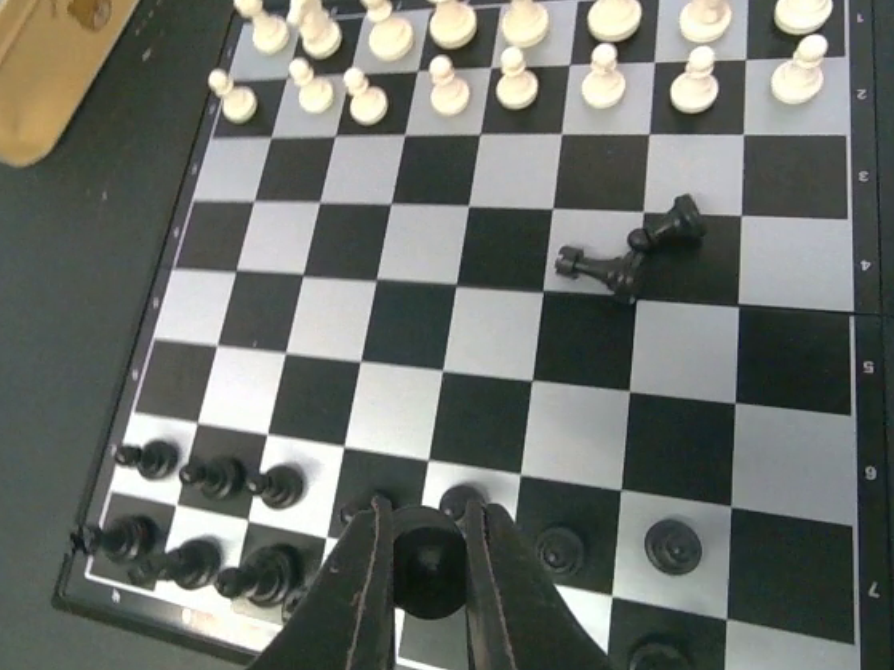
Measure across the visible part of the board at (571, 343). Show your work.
Actual span ~ 27.0 cm
Opposite edges: (131, 357), (879, 334)
Apparent span = sqrt((879 - 131)**2 + (357 - 334)**2) = 748 px
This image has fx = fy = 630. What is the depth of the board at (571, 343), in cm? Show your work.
Distance = focal length * actual span / apparent span = 630 * 27.0 / 748 = 22.7 cm
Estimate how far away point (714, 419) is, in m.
0.194
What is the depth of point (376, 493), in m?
0.216
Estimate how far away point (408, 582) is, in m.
0.100
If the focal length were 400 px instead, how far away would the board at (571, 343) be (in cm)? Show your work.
Distance = focal length * actual span / apparent span = 400 * 27.0 / 748 = 14.4 cm
